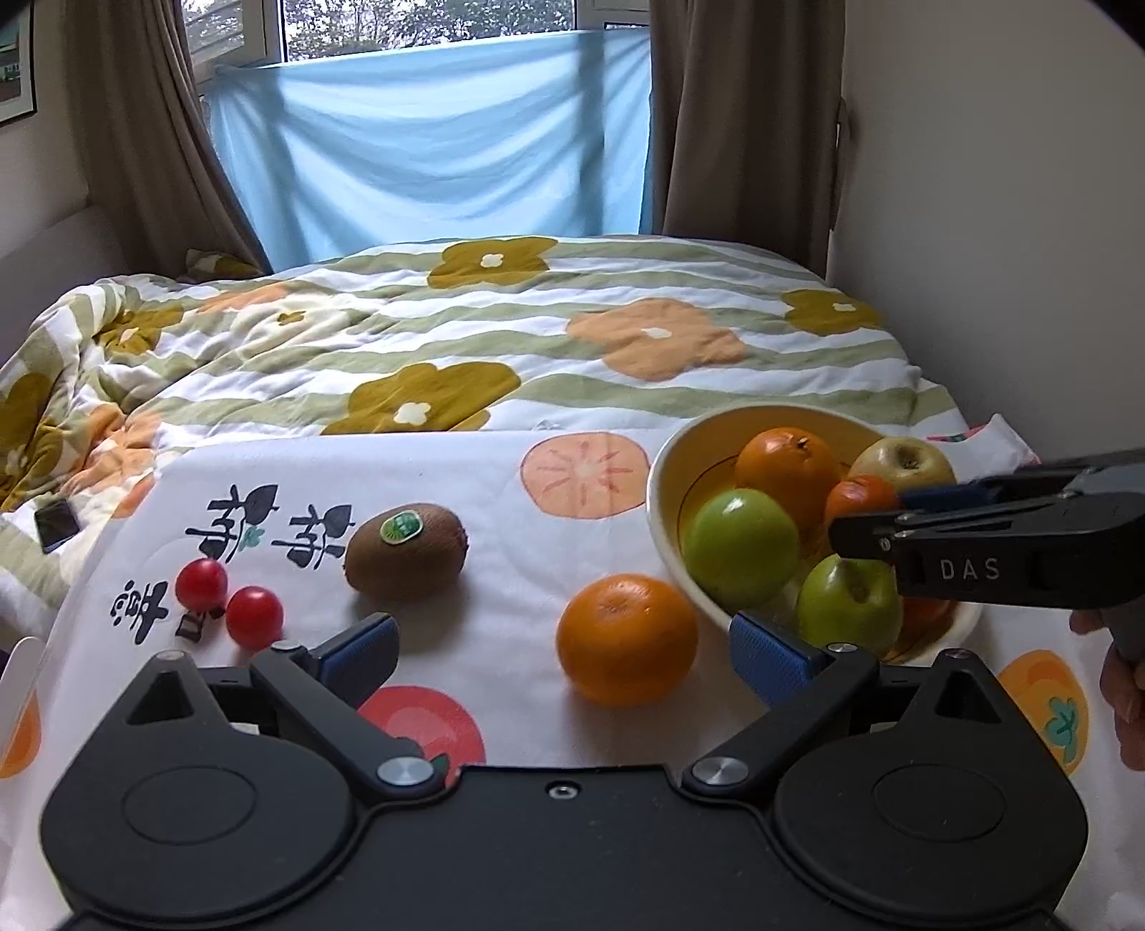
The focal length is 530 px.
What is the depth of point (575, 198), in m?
1.378
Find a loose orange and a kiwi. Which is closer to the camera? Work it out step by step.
Loose orange: at (627, 638), depth ≈ 19.9 cm
Kiwi: at (406, 550), depth ≈ 24.5 cm
Compare the depths: 19.9 < 24.5
Closer to the camera: loose orange
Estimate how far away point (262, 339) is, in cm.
87.8
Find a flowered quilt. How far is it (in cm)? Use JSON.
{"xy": [502, 337], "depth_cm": 81.7}
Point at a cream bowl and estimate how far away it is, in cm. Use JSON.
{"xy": [663, 495], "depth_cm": 27.4}
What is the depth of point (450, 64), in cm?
107.1
